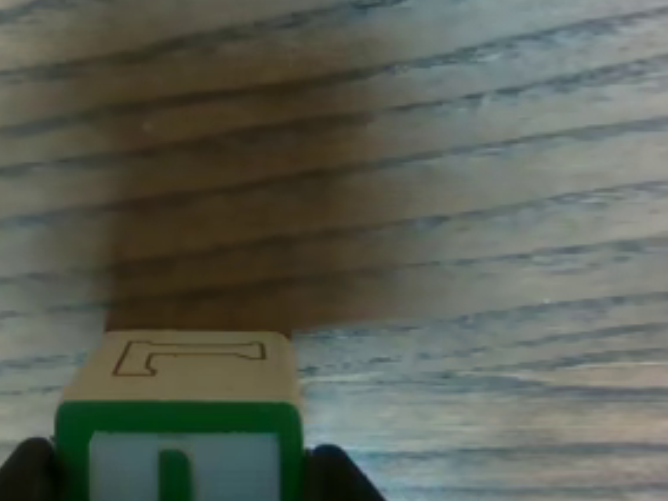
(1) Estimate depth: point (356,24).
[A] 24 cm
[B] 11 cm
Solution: B
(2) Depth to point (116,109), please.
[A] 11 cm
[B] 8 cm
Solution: A
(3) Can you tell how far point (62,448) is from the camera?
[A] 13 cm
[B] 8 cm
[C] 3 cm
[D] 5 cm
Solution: B
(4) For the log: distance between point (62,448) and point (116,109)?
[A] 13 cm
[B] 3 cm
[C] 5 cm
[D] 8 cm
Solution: C
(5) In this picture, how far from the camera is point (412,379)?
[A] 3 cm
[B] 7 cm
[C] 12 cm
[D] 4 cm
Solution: C
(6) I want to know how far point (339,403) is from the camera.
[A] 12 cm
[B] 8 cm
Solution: A
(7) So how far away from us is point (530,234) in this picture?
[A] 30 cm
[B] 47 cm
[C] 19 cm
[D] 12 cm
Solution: D
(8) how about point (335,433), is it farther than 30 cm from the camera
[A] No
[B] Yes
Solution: A
